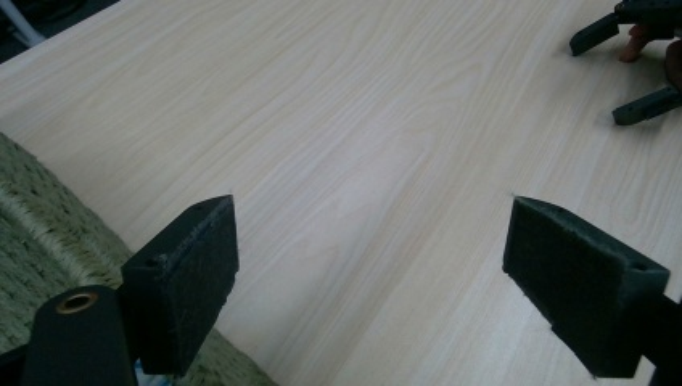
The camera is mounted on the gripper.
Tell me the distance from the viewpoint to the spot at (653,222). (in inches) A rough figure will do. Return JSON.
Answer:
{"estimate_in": 10}
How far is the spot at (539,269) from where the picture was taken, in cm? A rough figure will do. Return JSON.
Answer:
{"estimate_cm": 8}
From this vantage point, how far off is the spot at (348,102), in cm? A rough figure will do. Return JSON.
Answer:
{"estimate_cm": 31}
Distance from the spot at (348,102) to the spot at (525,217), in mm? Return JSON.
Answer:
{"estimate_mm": 246}
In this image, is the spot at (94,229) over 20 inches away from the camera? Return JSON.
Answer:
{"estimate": false}
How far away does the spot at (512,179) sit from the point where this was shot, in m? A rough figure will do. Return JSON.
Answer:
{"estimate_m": 0.28}
